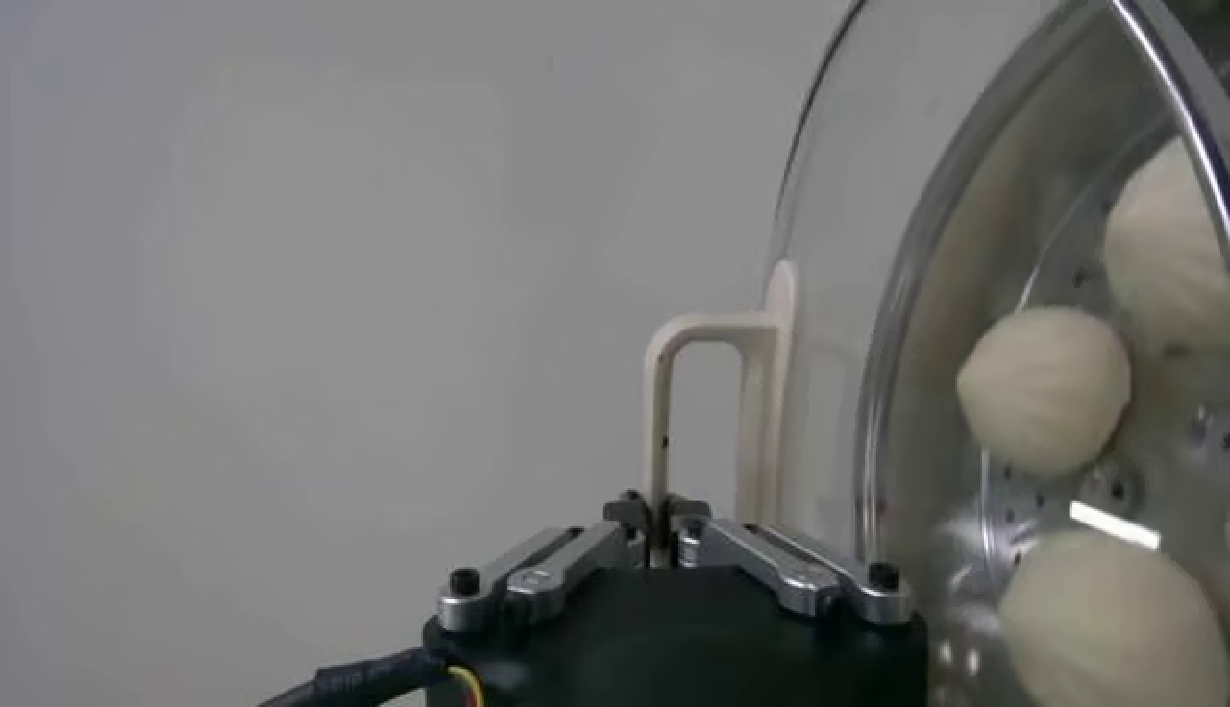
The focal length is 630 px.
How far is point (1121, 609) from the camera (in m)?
0.18
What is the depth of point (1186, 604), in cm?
17.5
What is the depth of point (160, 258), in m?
0.58
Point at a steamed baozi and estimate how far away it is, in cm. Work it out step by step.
Location: (1044, 379)
Edge pixels: (1003, 460), (1084, 314)
Size in the image = sqrt((1084 - 1003)**2 + (460 - 314)**2) = 167 px
True size ~ 7.3 cm
Distance = focal length * true size / size in the image = 630 * 7.3 / 167 = 27.5 cm
